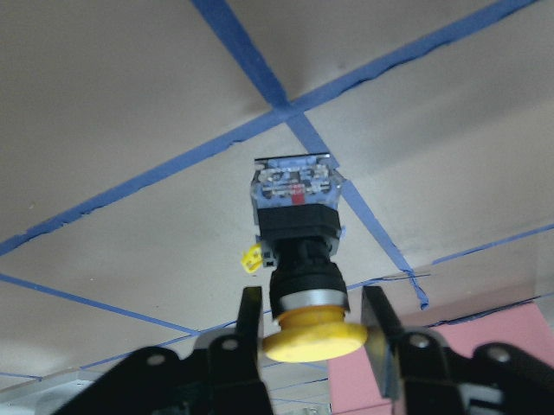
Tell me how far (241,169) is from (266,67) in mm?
62

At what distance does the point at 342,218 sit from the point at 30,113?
0.174 metres

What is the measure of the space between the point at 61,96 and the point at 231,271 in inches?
7.11

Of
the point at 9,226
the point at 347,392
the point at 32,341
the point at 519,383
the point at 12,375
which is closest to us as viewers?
the point at 519,383

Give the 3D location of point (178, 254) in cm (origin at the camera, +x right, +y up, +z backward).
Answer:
(-7.0, -3.2, -26.9)

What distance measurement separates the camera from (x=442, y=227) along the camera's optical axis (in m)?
0.285

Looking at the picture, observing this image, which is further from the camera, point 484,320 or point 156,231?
point 484,320

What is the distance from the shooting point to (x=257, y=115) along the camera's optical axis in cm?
17.2

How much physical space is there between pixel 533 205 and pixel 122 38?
26.9cm

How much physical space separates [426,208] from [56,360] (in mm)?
419

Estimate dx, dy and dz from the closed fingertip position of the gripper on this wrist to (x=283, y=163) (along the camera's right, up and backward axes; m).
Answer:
(-0.012, 0.056, -0.004)

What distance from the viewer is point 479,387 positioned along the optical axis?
9.8 cm

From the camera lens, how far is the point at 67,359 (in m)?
0.439

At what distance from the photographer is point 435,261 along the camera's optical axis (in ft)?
1.097

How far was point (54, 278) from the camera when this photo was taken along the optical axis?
27.6cm

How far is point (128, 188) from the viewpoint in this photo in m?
0.205

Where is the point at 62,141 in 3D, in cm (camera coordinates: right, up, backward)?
(-9.4, 2.7, -17.2)

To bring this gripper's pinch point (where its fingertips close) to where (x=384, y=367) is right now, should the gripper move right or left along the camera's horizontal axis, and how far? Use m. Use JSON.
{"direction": "right", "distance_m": 0.018}

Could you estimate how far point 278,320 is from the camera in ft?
0.462

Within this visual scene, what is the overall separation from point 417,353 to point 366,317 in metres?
0.041

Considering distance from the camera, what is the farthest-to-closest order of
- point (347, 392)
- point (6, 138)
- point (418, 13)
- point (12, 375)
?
point (347, 392) > point (12, 375) > point (6, 138) > point (418, 13)

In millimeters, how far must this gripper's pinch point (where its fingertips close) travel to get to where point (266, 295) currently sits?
184

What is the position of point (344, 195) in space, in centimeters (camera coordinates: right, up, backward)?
(3.5, 0.6, -23.4)

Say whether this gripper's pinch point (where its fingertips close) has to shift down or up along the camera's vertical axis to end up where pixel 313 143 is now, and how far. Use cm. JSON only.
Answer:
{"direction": "up", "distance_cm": 6.8}

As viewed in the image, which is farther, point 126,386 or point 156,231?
point 156,231

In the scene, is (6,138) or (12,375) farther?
(12,375)

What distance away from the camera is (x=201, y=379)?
0.097 metres
